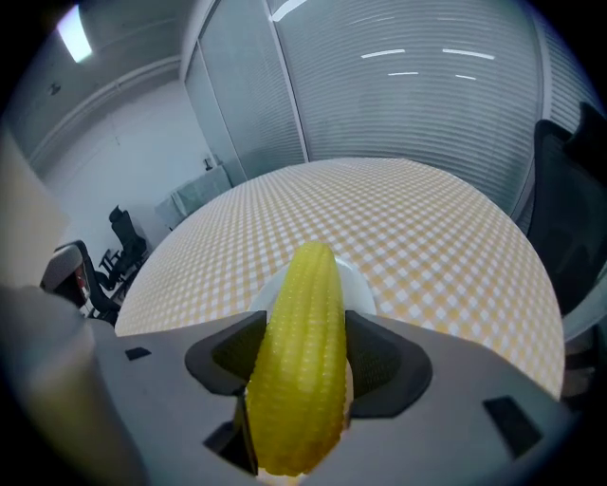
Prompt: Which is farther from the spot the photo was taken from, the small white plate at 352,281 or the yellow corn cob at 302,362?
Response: the small white plate

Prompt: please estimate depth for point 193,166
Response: about 1893 millimeters

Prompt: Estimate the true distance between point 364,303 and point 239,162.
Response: about 1879 millimeters

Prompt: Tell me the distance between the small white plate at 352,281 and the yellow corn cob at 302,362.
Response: about 94 millimeters

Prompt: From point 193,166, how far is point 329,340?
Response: about 2961 millimeters

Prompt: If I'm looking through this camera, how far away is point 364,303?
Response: about 124 millimeters

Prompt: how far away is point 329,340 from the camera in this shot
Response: about 73 millimeters

